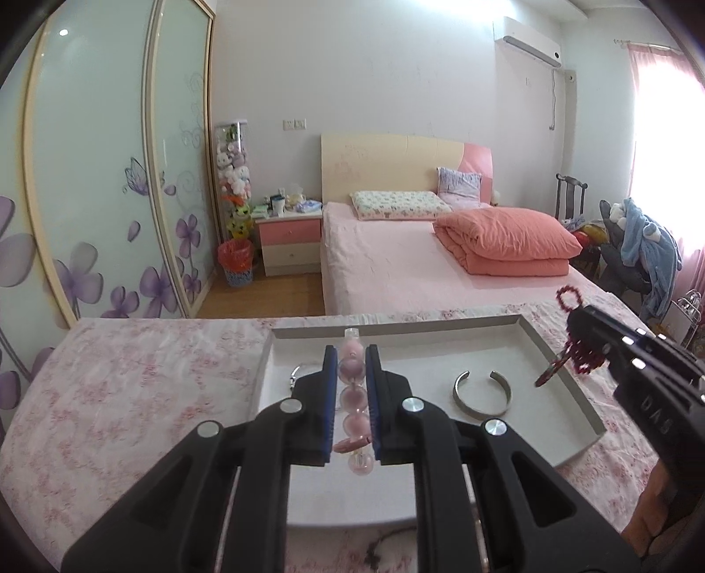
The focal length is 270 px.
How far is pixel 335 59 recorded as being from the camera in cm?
151.6

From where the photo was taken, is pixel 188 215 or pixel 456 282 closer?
pixel 456 282

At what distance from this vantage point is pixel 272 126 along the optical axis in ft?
5.697

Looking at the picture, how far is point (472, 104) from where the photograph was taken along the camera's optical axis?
70.03 inches

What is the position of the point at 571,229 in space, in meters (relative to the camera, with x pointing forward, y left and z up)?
(1.681, -1.849, 0.488)

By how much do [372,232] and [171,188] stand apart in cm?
122.2

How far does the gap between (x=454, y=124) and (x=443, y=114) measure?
0.416ft

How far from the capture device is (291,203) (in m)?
1.897

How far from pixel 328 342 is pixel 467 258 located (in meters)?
1.043

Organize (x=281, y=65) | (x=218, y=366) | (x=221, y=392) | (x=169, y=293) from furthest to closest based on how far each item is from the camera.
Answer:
(x=281, y=65)
(x=169, y=293)
(x=218, y=366)
(x=221, y=392)

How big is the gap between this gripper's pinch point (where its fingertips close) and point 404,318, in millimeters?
246

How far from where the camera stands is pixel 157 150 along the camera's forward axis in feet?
3.327

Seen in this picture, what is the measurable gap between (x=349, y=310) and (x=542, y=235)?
98.0 cm

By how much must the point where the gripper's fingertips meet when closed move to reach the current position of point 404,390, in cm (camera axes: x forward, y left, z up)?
(-4.3, -1.9, -0.1)

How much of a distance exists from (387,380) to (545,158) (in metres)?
3.153

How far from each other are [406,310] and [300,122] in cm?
167.6

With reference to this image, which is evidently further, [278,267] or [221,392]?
[278,267]

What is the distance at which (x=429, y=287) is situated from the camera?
103.0 cm

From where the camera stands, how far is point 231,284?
1833 millimetres

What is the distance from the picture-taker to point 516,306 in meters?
0.391

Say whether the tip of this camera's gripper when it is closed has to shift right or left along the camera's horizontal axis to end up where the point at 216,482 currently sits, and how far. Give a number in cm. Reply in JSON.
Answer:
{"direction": "left", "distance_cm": 3.5}

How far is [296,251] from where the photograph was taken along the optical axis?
1901mm

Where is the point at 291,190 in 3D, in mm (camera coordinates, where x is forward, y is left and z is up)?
(2004, 470, 766)

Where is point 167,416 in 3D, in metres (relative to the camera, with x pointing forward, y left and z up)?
(0.209, 0.191, -0.134)

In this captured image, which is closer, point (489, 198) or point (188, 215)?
point (188, 215)

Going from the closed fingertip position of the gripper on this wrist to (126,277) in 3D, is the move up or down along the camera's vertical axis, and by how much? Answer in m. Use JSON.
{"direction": "up", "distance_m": 0.079}

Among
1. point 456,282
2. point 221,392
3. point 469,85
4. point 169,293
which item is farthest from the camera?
point 469,85
